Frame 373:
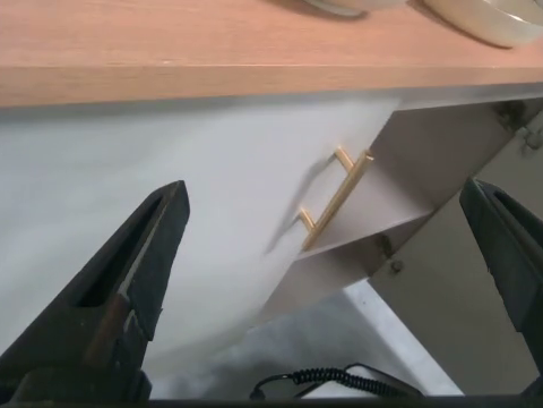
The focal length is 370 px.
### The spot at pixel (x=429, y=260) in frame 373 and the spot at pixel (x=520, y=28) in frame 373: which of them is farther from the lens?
the spot at pixel (x=429, y=260) in frame 373

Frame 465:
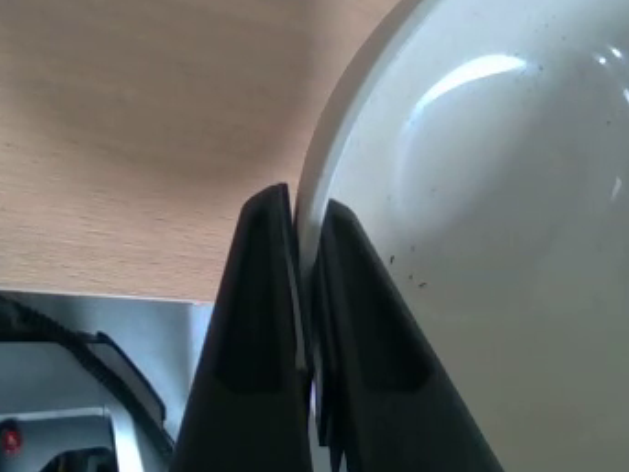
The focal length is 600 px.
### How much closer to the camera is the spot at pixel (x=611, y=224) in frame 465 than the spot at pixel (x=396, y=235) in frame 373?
67.8 cm

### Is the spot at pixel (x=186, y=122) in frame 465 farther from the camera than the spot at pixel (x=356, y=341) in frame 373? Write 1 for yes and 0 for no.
0

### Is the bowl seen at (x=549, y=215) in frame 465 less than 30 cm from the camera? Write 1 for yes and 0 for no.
1

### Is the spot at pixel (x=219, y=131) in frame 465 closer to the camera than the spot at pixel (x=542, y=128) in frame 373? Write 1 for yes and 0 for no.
1

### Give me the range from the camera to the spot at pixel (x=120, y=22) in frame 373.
approx. 13.7 cm

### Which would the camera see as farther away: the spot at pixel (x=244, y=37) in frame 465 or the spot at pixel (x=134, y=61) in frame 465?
the spot at pixel (x=244, y=37) in frame 465

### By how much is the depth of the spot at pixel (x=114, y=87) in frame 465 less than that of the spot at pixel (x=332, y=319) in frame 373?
78.4 cm

